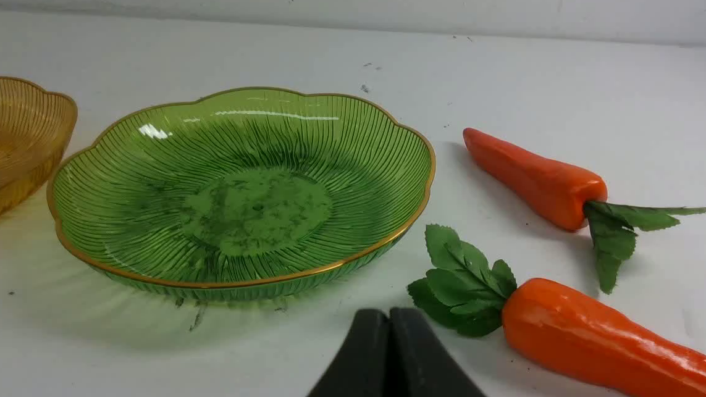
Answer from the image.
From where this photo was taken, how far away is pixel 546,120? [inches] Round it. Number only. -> 21
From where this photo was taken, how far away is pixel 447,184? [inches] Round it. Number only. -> 17
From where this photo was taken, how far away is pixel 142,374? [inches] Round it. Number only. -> 11
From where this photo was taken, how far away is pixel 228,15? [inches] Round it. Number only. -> 31
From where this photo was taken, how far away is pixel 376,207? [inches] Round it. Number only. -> 15
